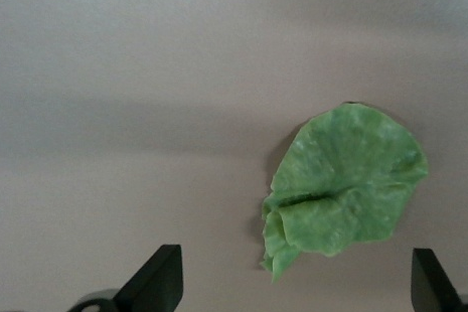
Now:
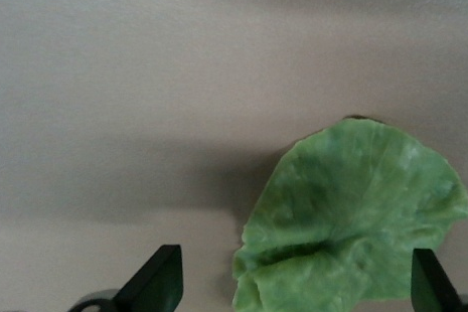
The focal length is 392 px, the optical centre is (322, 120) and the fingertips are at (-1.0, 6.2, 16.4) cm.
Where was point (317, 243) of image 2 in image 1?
[322, 192]
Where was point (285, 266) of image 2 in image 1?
[300, 206]
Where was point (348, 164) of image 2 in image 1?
[344, 134]
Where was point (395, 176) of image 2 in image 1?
[375, 143]
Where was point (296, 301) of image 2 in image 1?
[307, 232]
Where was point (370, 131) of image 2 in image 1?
[359, 111]
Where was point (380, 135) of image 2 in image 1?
[366, 114]
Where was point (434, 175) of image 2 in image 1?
[402, 145]
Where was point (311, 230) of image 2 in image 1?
[319, 182]
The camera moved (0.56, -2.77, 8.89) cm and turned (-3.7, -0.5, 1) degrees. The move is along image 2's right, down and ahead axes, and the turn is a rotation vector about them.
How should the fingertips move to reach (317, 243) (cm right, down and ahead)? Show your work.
Match in image 1: (322, 192)
Lens distortion: small
With the camera's turn undone = (322, 192) rotated by (3.7, 0.5, -1) degrees = (326, 166)
Parallax in y = 166 - 243 = -77 px
Pixels from centre = 166 - 120 = 46 px
Depth = (focal length × move down - pixels from centre × move ahead) / parallax = (392 × (-2.77) - 46 × 8.89) / (-77) = (-1085.84 - 408.94) / (-77) = -1494.78 / (-77) = 19.4 cm
Right of the camera = (x - centre x) × depth / focal length = (317 - 322) × 19.4 / 392 = -0.2 cm
Down from the camera = (y - centre y) × depth / focal length = (243 - 120) × 19.4 / 392 = 6.1 cm
Offset = (right, down, depth) - fingertips = (-0.2, 6.1, 19.4) - (-1.0, 6.2, 16.4) = (0.8, -0.1, 3.0) cm
Would closing now pinch that exact spot? no
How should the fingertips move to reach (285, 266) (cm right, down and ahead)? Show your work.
Match in image 1: (300, 206)
Lens distortion: small
With the camera's turn undone = (300, 206) rotated by (3.7, 0.5, -1) degrees = (305, 180)
Parallax in y = 180 - 266 = -86 px
Pixels from centre = 180 - 120 = 60 px
Depth = (focal length × move down - pixels from centre × move ahead) / parallax = (392 × (-2.77) - 60 × 8.89) / (-86) = (-1085.84 - 533.4) / (-86) = -1619.24 / (-86) = 18.8 cm
Right of the camera = (x - centre x) × depth / focal length = (285 - 322) × 18.8 / 392 = -1.8 cm
Down from the camera = (y - centre y) × depth / focal length = (266 - 120) × 18.8 / 392 = 7.0 cm
Offset = (right, down, depth) - fingertips = (-1.8, 7.0, 18.8) - (-1.0, 6.2, 16.4) = (-0.8, 0.8, 2.4) cm
Would closing now pinch that exact spot? no
